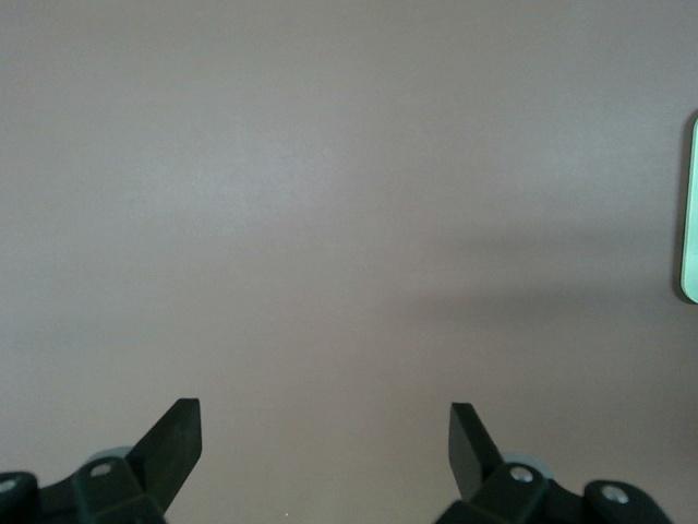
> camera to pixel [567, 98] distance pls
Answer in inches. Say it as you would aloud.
Twenty-two inches.
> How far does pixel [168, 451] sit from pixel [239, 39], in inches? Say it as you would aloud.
Twenty-three inches.
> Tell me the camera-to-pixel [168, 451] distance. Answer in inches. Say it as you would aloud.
Five inches.
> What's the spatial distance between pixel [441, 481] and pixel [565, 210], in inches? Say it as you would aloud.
Seventeen inches.
